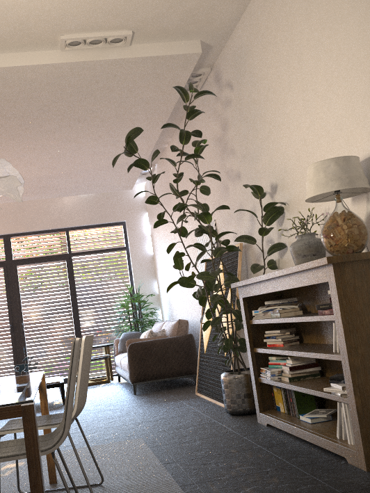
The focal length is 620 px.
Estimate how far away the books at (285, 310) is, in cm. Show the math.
Endpoints: (272, 311), (300, 310)
True size ≈ 21.5 cm
Size in pixels = √((300 − 272)² + (311 − 310)²) = 28 px
Depth = focal length × true size ÷ size in pixels = 620 × 21.5 ÷ 28 = 476.1 cm
